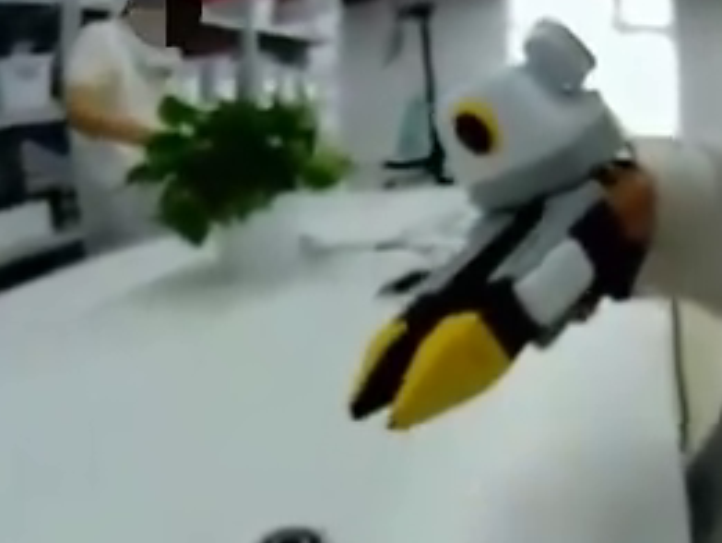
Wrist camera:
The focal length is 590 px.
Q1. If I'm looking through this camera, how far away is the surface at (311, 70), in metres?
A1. Around 4.615m.

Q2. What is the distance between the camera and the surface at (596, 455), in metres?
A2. It's 0.360m away.

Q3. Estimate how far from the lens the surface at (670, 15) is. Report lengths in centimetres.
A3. Roughly 440.5cm.

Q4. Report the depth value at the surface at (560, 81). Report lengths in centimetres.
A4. Approximately 24.8cm.

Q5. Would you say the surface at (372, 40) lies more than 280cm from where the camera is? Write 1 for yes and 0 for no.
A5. 1

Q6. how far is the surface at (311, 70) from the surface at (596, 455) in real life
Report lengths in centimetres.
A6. I'd say 464.3cm.

